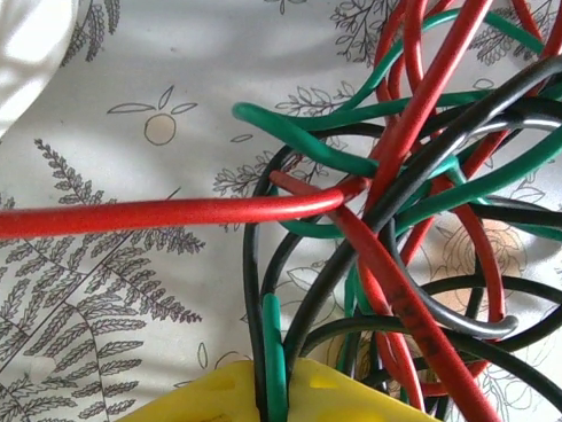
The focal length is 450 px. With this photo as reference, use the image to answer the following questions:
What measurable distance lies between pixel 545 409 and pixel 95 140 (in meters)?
0.15

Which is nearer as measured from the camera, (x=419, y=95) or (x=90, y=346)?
(x=419, y=95)

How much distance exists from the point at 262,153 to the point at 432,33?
0.06m

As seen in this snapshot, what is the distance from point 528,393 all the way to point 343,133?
0.314ft

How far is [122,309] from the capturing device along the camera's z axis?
0.368 ft

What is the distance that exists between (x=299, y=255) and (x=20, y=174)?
7.4 centimetres

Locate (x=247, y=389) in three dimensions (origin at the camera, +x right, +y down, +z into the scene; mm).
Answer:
(-6, 31, 77)

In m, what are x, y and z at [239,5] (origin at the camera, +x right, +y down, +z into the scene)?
(-0.011, -0.055, 0.121)

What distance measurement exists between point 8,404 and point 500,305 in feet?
0.40

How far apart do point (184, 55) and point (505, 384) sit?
0.13 metres

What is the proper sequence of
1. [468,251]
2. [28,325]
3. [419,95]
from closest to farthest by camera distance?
[419,95], [28,325], [468,251]

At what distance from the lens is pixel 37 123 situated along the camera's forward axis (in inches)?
4.34

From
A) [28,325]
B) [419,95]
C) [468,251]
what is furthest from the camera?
[468,251]

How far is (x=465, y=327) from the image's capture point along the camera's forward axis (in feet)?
0.31

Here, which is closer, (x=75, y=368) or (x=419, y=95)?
(x=419, y=95)

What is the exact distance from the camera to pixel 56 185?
4.35 inches

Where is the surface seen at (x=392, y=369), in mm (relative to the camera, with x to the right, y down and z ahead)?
(28, 40, 113)

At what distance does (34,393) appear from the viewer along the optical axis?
0.352ft

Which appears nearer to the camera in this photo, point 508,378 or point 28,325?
point 28,325

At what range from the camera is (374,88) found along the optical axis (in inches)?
4.81

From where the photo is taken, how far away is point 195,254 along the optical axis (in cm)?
11.6

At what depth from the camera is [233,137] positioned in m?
0.12

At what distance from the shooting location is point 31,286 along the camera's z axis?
108 millimetres
